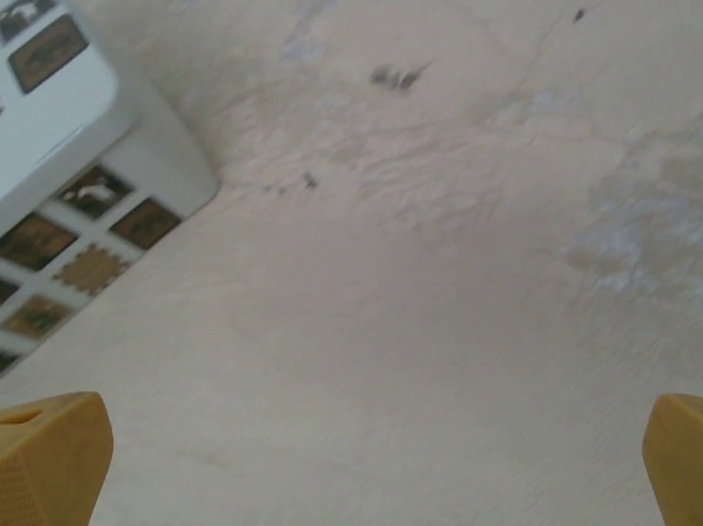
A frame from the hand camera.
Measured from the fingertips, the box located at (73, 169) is 20.0 cm away.
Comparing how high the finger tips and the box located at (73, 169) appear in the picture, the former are lower.
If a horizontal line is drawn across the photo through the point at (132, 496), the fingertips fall above it.
